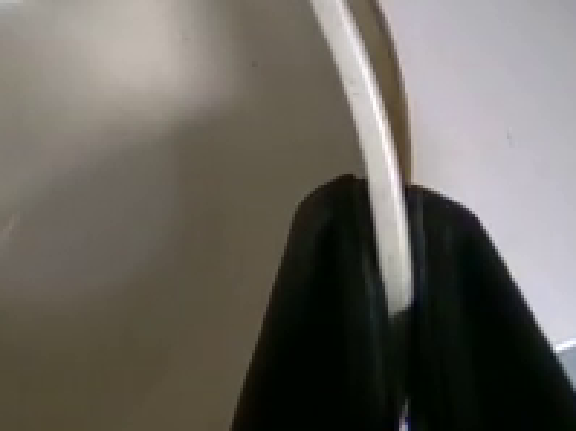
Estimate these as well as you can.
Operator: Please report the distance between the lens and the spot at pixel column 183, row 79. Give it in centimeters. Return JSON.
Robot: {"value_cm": 18}
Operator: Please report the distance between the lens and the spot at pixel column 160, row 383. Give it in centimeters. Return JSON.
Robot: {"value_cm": 18}
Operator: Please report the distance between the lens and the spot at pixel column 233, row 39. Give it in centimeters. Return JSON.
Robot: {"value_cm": 17}
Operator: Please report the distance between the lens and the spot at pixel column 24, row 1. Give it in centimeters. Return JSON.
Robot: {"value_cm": 19}
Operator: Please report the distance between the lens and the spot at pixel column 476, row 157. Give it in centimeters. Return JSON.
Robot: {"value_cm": 18}
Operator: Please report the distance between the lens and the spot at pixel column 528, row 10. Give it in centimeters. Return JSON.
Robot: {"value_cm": 18}
